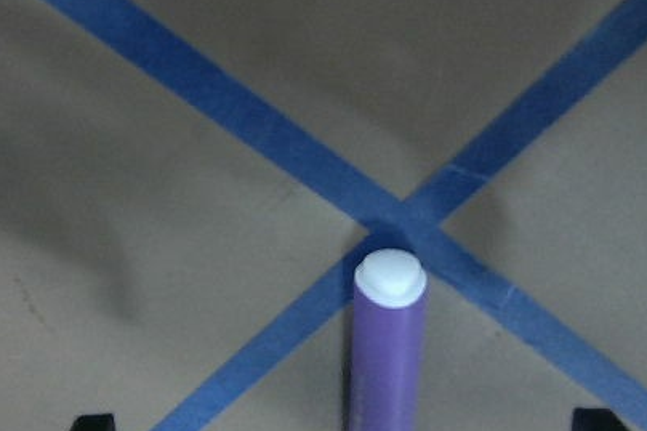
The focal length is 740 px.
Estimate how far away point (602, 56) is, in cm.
14.3
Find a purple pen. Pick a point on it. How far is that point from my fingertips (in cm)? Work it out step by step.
Where the fingertips would meet: at (338, 426), depth ≈ 16.0 cm
Purple pen: at (389, 310), depth ≈ 15.5 cm
Ahead = object depth − fingertip depth = 15.5 − 16.0 = -0.5 cm
Right of the fingertips ≈ 1.0 cm
Down from the fingertips ≈ -2.6 cm
Distance = √(ahead² + right² + down²) = √((-0.5)² + 1.0² + (-2.6)²) = 2.8 cm
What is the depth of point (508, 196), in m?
0.16
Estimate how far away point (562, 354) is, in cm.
18.1
